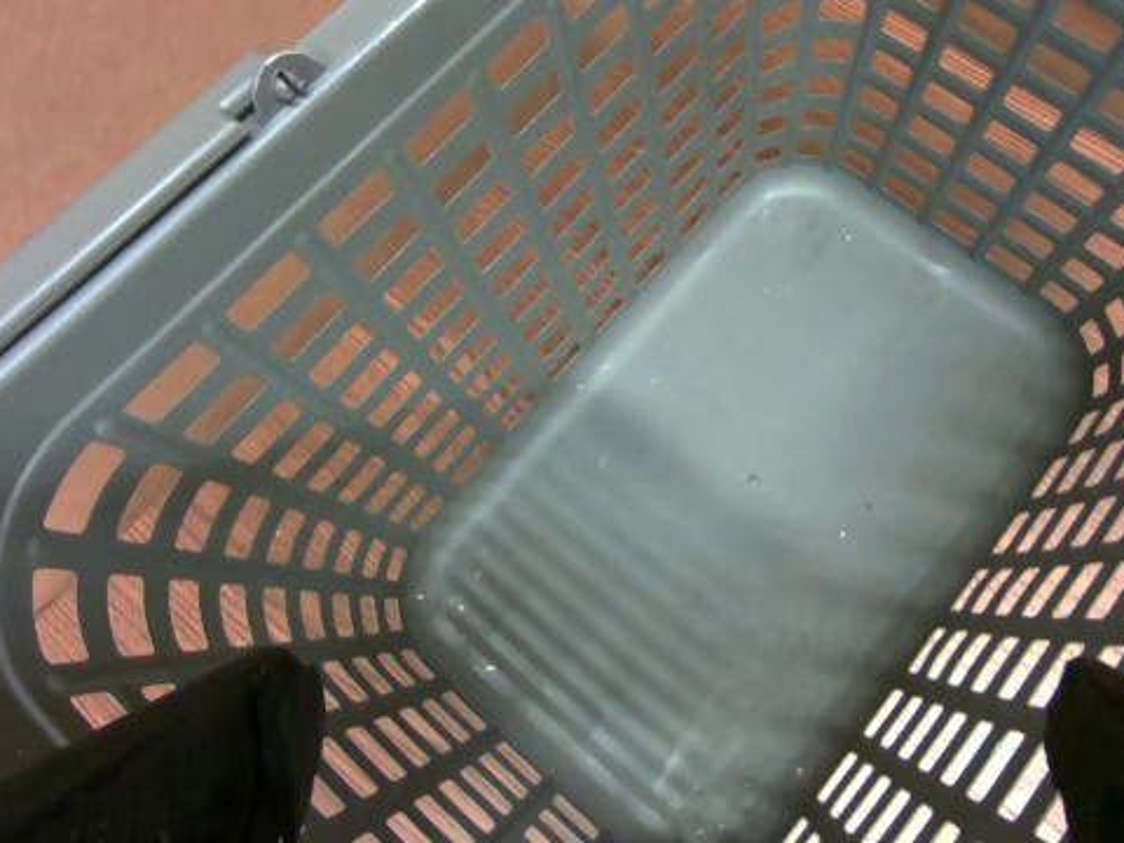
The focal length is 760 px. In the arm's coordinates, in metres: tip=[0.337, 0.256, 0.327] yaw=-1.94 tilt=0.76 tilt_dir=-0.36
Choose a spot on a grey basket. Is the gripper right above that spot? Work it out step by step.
Grey basket: at (204, 352)
Where the gripper would land: (674, 672)
Error right in the image ≈ -0.116 m
Error up in the image ≈ 0.075 m
Image right, in the arm's axes = (cos(yaw), sin(yaw)) = (cos(-1.94), sin(-1.94)) = (-0.361, -0.933)
Image up, in the arm's axes = (-sin(yaw), cos(yaw)) = (0.933, -0.361)
Move = error right × image right + error up × image up = -0.116 × (-0.361, -0.933) + 0.075 × (0.933, -0.361) = (0.112, 0.081) m
New position = tip + move = (0.337, 0.256) + (0.112, 0.081) = (0.449, 0.337) m
Length of the move = √(0.112² + 0.081²) = 0.138 m
Lined up (within 0.02 m)? 0.138 ≥ 0.02, so no
